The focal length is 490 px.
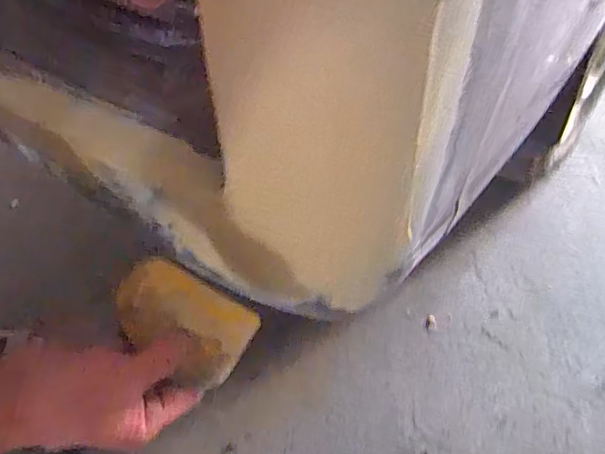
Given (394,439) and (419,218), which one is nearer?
(419,218)

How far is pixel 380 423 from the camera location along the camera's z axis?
28.95 inches

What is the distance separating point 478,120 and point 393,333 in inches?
21.40

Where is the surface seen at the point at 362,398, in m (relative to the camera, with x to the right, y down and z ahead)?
(0.094, 0.269, 0.762)

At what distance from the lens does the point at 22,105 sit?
466 mm

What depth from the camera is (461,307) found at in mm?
840

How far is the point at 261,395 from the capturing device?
76.6cm

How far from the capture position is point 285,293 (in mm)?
413

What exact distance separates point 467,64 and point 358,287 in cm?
18.3

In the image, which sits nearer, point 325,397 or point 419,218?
point 419,218

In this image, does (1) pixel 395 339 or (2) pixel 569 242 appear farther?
(2) pixel 569 242

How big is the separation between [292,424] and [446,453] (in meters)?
0.228

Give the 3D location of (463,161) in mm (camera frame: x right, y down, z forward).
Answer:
(122, -50, 369)

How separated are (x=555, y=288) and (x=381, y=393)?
0.372m

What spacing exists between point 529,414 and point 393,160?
1.973ft

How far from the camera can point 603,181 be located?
39.88 inches

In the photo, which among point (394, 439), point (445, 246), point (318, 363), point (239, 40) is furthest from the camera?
point (445, 246)

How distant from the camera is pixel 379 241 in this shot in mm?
348

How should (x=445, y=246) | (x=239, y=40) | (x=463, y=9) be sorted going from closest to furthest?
(x=463, y=9) → (x=239, y=40) → (x=445, y=246)

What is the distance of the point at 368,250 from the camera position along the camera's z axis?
35.5cm

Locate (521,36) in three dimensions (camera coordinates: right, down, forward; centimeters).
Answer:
(14.2, -12.4, 31.6)

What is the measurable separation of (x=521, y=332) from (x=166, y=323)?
0.664 m

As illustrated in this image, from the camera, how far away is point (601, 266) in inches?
34.82
